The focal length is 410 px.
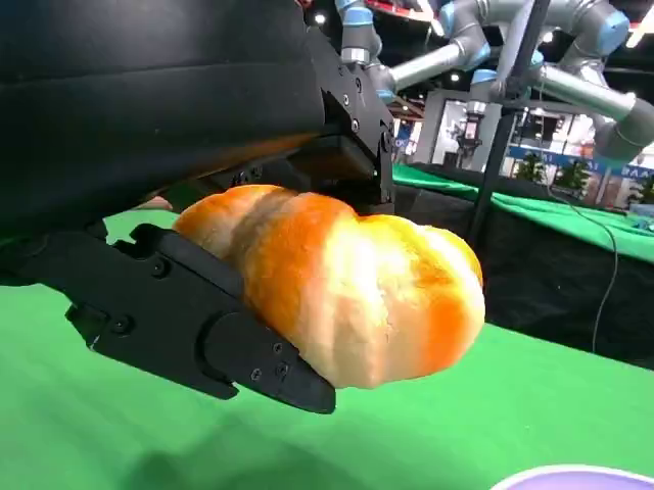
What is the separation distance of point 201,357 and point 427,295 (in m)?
0.058

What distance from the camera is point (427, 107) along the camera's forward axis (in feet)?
11.889

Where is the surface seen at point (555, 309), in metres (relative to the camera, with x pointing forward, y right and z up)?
(0.710, 0.395, -0.113)

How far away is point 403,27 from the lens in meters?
4.109

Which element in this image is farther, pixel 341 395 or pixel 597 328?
pixel 597 328

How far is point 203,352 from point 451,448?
0.175 metres

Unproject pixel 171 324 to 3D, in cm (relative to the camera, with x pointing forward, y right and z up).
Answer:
(8.2, -3.3, -1.6)

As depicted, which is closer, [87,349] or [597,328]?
[87,349]

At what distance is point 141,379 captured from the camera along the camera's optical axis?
220 millimetres

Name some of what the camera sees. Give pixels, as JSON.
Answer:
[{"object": "roll", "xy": [347, 281]}]

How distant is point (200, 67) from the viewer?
66 mm

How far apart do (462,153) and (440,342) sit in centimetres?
138.6

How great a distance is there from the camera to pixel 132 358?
0.078m

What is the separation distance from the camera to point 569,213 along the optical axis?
765 mm

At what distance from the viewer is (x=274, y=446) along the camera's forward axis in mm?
189

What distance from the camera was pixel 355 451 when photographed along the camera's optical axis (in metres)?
0.196

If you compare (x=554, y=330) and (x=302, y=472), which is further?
(x=554, y=330)

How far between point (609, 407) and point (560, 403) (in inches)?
1.60
